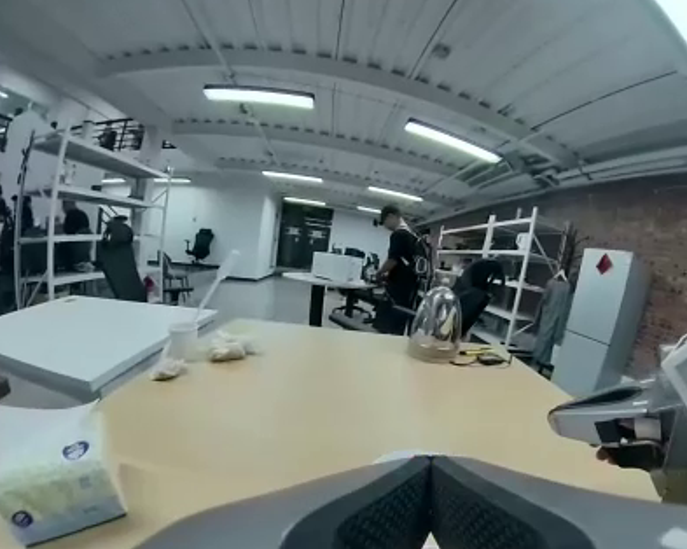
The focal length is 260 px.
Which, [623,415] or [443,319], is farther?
[443,319]

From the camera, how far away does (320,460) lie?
29.1cm

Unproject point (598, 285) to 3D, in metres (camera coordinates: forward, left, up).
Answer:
(1.618, -2.181, 0.015)

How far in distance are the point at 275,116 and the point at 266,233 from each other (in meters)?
2.57

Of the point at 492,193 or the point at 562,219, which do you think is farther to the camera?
the point at 492,193

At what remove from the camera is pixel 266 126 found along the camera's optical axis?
4.12 m

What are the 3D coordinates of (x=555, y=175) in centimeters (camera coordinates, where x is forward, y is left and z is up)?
(265.6, -255.1, 142.9)

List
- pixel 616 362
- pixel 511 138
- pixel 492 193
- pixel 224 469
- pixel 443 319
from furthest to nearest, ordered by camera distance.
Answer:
pixel 492 193 → pixel 511 138 → pixel 616 362 → pixel 443 319 → pixel 224 469

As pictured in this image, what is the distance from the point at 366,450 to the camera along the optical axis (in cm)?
31.1

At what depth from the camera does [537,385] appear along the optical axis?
0.52 m

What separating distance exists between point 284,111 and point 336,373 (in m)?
3.97

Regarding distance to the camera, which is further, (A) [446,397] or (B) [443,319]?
(B) [443,319]

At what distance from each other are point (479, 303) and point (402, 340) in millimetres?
374

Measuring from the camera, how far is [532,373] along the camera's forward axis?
610 mm

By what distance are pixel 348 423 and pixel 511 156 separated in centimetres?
400.1

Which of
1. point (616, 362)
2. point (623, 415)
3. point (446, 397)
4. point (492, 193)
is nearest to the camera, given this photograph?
point (623, 415)

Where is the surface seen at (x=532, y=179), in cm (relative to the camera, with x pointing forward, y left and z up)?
(300.9, -245.6, 145.5)

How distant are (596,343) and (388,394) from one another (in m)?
2.33

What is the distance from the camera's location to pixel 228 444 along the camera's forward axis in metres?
0.31

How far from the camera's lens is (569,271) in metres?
2.46

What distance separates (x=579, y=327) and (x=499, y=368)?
199.0 centimetres

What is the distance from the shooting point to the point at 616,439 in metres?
0.10

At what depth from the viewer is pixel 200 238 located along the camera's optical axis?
6016 mm
